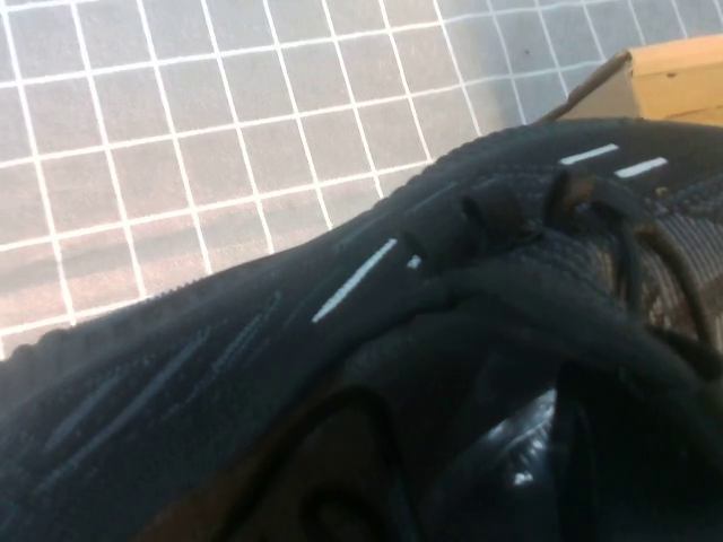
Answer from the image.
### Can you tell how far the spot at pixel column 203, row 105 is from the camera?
That's 42.7 centimetres.

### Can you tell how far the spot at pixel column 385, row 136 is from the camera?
That's 45.0 centimetres.

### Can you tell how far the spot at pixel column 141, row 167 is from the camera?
That's 41.0 centimetres.

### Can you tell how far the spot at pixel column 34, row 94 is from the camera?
That's 40.6 centimetres.

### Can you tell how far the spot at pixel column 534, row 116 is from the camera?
That's 47.8 centimetres.

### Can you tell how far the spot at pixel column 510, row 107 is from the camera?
That's 47.5 centimetres.

